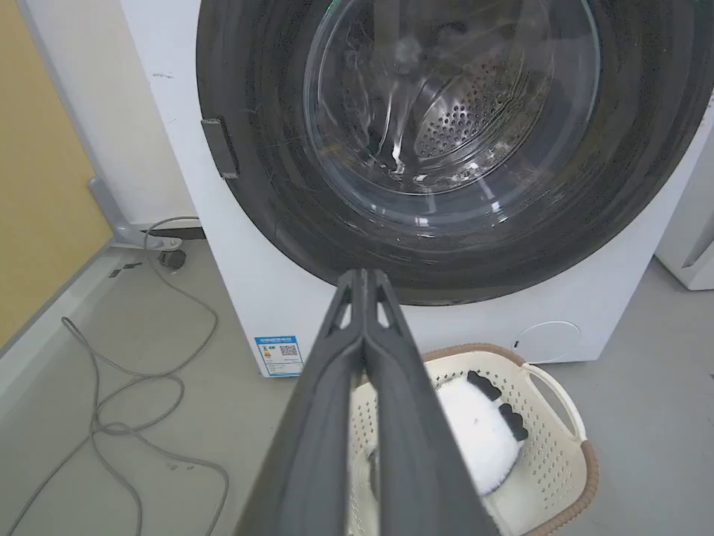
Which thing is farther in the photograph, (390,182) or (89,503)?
(89,503)

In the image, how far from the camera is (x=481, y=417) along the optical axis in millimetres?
480

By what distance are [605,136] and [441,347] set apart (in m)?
0.386

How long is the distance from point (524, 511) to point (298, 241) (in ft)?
1.511

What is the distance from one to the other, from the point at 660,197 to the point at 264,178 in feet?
1.577

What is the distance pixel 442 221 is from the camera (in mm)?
477

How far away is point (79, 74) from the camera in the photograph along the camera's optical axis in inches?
33.13

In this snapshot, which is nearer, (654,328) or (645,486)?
(645,486)

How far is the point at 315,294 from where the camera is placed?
0.538 metres

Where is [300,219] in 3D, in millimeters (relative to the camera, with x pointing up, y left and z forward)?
(57, 68, 431)

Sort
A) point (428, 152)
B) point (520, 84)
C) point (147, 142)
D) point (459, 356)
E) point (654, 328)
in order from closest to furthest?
point (520, 84) < point (428, 152) < point (459, 356) < point (654, 328) < point (147, 142)

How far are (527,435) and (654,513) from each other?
215 mm

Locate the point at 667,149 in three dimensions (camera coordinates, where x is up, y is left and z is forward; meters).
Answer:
(0.121, -0.317, 0.345)

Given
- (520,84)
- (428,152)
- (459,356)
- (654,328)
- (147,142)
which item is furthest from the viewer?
(147,142)

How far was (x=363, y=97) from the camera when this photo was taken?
0.401 m

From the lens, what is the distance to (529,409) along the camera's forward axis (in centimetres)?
49.0

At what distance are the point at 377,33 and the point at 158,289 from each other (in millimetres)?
873

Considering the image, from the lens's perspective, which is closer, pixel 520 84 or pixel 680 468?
pixel 520 84

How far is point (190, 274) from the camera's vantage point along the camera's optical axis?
1.011m

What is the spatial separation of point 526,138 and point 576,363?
1.515ft

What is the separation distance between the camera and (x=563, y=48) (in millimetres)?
348

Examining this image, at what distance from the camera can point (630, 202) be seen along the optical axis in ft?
1.262

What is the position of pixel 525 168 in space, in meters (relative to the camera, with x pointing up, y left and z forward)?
(0.124, -0.209, 0.440)
